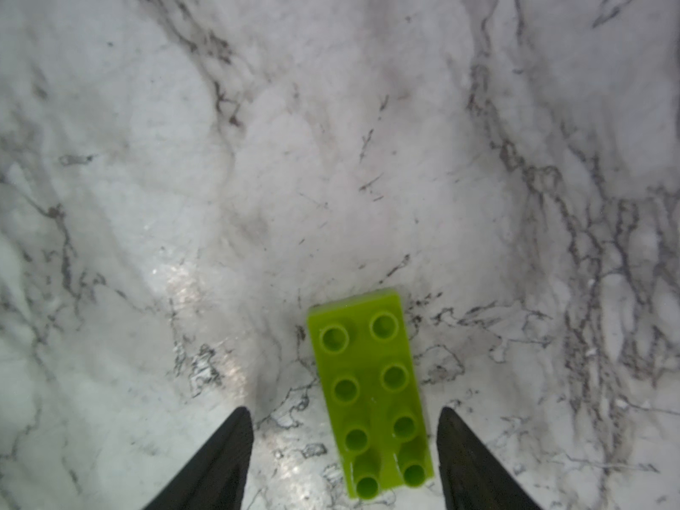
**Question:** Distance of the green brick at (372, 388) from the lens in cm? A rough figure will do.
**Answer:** 9

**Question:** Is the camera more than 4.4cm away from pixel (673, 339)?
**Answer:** Yep

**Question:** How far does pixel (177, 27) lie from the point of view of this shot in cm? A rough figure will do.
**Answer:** 9

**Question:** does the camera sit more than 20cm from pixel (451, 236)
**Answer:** Nope

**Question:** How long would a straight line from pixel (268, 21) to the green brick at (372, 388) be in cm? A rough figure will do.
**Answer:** 12

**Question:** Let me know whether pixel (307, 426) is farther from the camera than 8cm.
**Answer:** Yep

